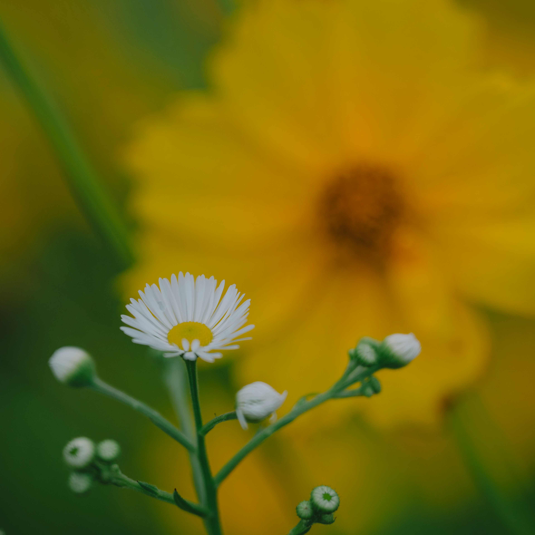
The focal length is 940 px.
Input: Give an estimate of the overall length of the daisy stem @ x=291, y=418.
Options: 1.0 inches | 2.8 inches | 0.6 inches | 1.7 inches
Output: 1.0 inches
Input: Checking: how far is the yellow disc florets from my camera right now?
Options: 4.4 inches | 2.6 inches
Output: 4.4 inches
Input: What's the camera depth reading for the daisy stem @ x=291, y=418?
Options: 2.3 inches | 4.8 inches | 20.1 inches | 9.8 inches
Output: 4.8 inches
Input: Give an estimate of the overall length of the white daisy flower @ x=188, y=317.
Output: 0.6 inches.
